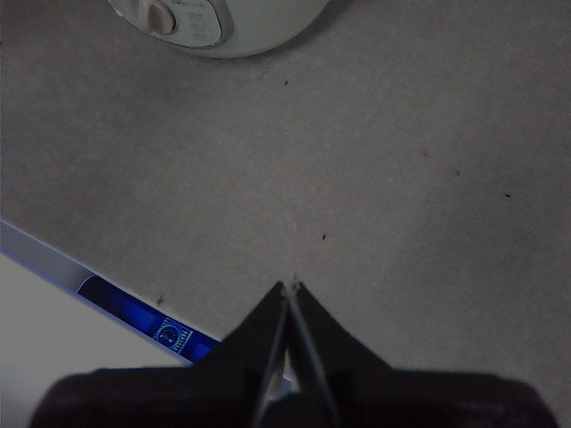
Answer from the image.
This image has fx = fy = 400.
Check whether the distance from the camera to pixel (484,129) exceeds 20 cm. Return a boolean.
True
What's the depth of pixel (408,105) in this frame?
About 41.8 cm from the camera.
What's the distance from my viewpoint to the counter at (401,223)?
39.3 cm or so.
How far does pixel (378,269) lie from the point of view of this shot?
38.4 cm.
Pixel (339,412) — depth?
6.6 cm, roughly.
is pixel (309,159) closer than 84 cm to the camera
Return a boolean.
True
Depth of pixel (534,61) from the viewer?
Looks like 43.0 cm.
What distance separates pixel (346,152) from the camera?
It's about 40.7 cm away.
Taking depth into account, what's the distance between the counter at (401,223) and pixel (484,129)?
approx 13.3 cm
